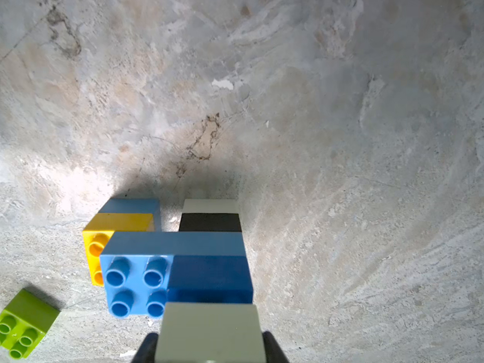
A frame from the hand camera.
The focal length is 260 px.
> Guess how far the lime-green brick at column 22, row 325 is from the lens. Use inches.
Approximately 7.2 in.
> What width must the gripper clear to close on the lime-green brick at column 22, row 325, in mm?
Approximately 32 mm.
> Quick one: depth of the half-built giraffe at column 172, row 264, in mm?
Approximately 104 mm.
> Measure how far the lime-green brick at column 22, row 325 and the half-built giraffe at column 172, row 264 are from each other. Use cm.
Approximately 15.3 cm.
